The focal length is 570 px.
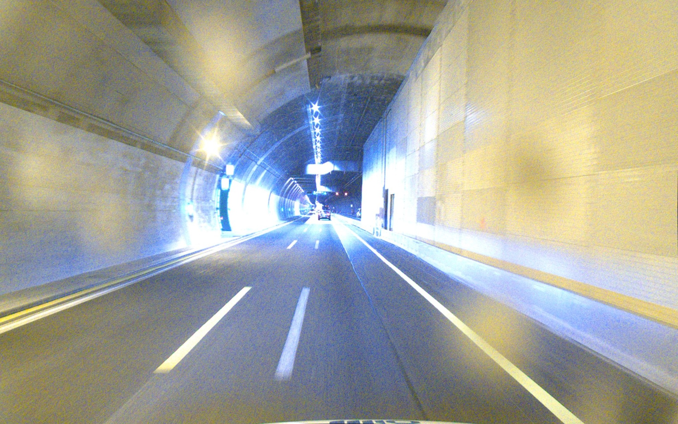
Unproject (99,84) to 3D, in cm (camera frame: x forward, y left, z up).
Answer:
(1210, 521, 250)

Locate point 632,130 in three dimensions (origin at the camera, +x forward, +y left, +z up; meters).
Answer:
(7.35, -3.71, 0.96)

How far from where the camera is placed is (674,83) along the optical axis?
6485mm

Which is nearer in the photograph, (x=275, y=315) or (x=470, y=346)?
(x=470, y=346)

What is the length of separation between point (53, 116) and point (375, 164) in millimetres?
36326

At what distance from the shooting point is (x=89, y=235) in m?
13.1

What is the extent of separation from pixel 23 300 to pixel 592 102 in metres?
9.19

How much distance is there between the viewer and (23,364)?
5.64m

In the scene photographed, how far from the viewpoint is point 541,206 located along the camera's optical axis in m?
10.4

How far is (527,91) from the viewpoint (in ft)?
36.8

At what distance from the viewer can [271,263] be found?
16624 mm

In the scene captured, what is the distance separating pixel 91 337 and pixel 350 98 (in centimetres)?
2925

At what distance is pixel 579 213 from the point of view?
8.82 metres

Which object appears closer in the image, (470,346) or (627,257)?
(470,346)

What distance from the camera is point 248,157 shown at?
35.7 metres

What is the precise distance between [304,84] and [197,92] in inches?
365

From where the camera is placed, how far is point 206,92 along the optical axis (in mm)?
18043

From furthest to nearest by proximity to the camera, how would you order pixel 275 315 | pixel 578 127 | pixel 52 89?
pixel 52 89 → pixel 578 127 → pixel 275 315

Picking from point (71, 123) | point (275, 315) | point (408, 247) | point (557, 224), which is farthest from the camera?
point (408, 247)

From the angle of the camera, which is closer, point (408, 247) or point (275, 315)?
point (275, 315)

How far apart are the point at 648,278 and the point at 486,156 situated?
7543 millimetres

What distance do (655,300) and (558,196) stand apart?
125 inches

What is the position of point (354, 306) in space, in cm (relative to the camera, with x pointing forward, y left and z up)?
(919, -15, -150)
